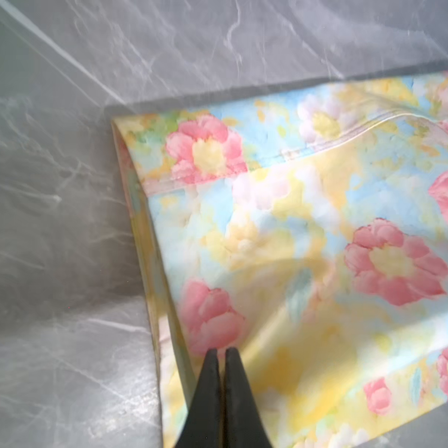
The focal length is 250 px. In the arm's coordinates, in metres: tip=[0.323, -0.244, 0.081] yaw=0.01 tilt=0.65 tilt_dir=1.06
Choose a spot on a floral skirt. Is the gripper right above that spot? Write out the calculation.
Floral skirt: at (355, 221)
Where the gripper would land: (180, 314)
Offset right in the picture ≈ 0.103 m
Offset up in the picture ≈ 0.056 m
Picture right, in the arm's axes = (cos(yaw), sin(yaw)) = (cos(0.01), sin(0.01)) = (1.000, 0.010)
Picture up, in the arm's axes = (-sin(yaw), cos(yaw)) = (-0.010, 1.000)
Move = offset right * picture right + offset up * picture up = 0.103 * (1.000, 0.010) + 0.056 * (-0.010, 1.000) = (0.102, 0.057) m
Target = tip + move = (0.323, -0.244) + (0.102, 0.057) = (0.425, -0.187) m
Length of the move = sqrt(0.102^2 + 0.057^2) = 0.117 m
Lined up (within 0.02 m)? 0.117 >= 0.02, so no
